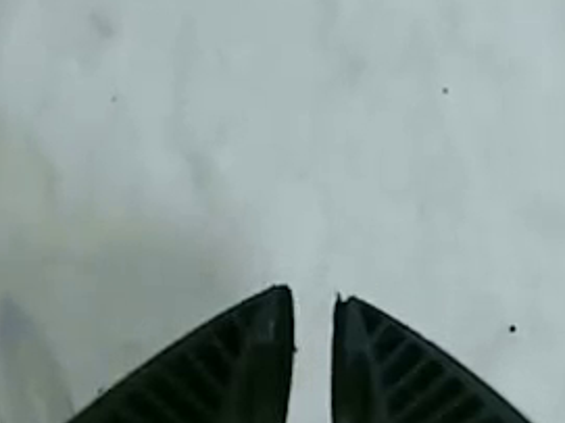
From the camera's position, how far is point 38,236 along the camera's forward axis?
14.9 centimetres

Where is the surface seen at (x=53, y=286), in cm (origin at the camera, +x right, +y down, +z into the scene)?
(-3.5, 1.2, 14.8)

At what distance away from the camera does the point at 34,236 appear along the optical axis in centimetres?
14.9

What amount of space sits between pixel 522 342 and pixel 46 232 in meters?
0.078

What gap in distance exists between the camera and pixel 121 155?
0.492 ft

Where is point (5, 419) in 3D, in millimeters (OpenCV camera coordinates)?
(-42, 32, 147)

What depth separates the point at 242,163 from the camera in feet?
0.495

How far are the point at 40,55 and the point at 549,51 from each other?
82 mm

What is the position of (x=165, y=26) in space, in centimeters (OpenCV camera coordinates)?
(-1.8, -2.9, 15.2)

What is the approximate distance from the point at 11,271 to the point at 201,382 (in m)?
0.047

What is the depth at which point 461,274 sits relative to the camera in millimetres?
152

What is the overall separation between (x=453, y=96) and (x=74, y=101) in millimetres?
61

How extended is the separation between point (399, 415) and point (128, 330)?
0.184ft

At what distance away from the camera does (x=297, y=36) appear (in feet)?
0.501

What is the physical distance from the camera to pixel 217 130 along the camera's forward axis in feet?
0.496

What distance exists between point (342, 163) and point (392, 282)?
2.1 centimetres

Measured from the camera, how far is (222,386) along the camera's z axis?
114 millimetres

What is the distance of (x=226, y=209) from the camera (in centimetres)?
15.0
